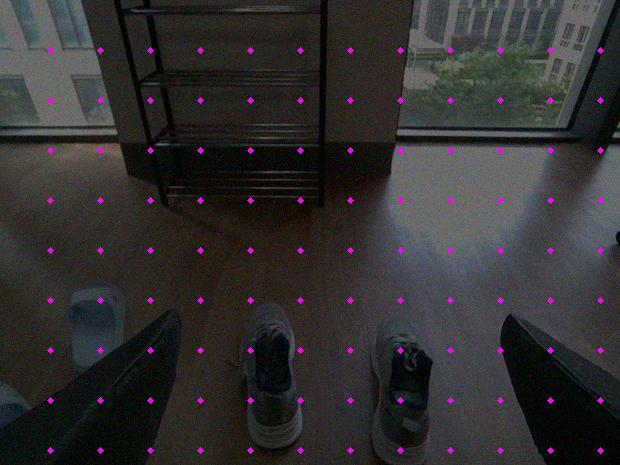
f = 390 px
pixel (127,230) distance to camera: 107 cm.
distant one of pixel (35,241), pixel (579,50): Pixel (579,50).
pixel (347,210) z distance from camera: 117 cm.
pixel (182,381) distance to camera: 67 cm.
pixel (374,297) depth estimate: 84 cm.
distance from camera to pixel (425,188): 129 cm.
